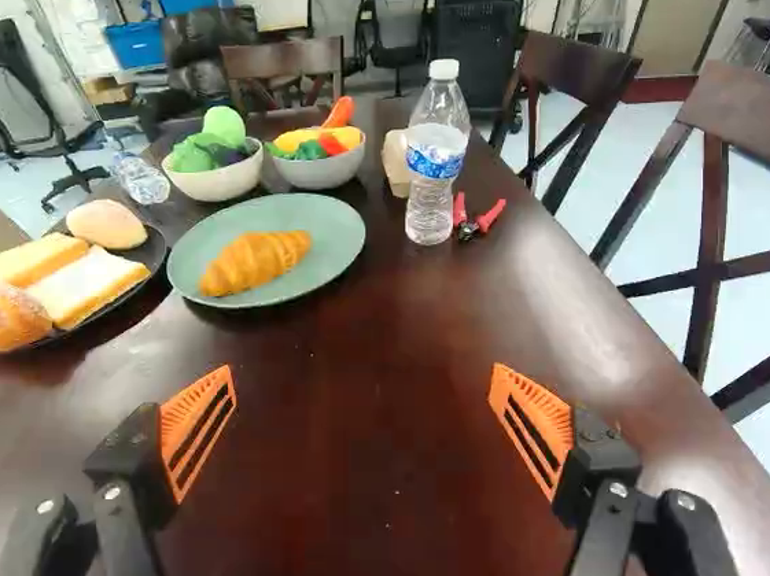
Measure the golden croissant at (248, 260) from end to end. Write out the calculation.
True size ≈ 13.0 cm
Edge pixels: (202, 276), (310, 240)
Size in pixels = √((310 − 202)² + (276 − 240)²) = 114 px
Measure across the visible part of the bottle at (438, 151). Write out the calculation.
True size ≈ 6.0 cm
Edge pixels: (408, 146), (463, 156)
Size in pixels = √((463 − 408)² + (156 − 146)²) = 56 px
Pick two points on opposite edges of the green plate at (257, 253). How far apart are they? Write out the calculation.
True size ≈ 24.5 cm
Edge pixels: (172, 282), (360, 219)
Size in pixels = √((360 − 172)² + (282 − 219)²) = 198 px
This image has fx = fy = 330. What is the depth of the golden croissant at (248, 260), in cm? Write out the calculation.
Distance = focal length × true size ÷ size in pixels = 330 × 13.0 ÷ 114 = 37.6 cm
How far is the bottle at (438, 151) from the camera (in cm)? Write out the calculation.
Distance = focal length × true size ÷ size in pixels = 330 × 6.0 ÷ 56 = 35.4 cm
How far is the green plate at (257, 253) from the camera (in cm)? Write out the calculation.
Distance = focal length × true size ÷ size in pixels = 330 × 24.5 ÷ 198 = 40.8 cm
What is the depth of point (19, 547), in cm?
8.8
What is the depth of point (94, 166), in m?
2.937
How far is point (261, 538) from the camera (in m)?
0.205
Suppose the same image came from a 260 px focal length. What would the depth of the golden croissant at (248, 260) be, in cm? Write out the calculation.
Distance = focal length × true size ÷ size in pixels = 260 × 13.0 ÷ 114 = 29.6 cm
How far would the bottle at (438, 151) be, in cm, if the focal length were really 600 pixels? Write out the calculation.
Distance = focal length × true size ÷ size in pixels = 600 × 6.0 ÷ 56 = 64.3 cm
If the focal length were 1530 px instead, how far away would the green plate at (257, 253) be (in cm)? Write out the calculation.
Distance = focal length × true size ÷ size in pixels = 1530 × 24.5 ÷ 198 = 189.3 cm
